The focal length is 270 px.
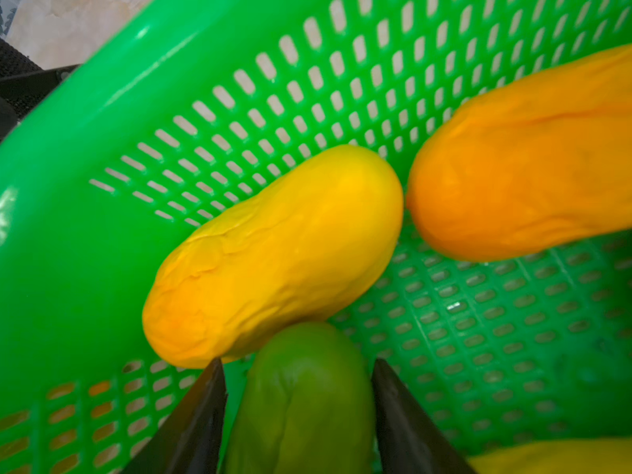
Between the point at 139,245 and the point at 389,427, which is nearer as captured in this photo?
the point at 389,427

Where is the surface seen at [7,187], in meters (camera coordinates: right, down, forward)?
(-0.084, -0.013, 0.067)

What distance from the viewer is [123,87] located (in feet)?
0.216

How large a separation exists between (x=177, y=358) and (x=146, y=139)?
0.071 meters

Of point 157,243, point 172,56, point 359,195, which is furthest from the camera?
point 157,243

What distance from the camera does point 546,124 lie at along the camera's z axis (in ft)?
0.251

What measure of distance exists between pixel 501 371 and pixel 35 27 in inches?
19.70

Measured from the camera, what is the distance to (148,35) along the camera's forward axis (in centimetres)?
6.2

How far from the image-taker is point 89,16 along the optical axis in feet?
0.792

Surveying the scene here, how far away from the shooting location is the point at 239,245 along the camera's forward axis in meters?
0.092

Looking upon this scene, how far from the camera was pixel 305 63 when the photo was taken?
76mm

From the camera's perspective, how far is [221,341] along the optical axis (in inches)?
3.67

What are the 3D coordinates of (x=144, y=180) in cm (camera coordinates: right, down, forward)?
(-6.0, -1.8, 8.8)

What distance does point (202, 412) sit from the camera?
0.241 ft

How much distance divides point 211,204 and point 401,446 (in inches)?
3.84

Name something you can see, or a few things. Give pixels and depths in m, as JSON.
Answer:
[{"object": "green mango", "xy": [309, 410], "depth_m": 0.072}]

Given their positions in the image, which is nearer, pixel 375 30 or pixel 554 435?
pixel 375 30

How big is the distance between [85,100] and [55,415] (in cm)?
11.4
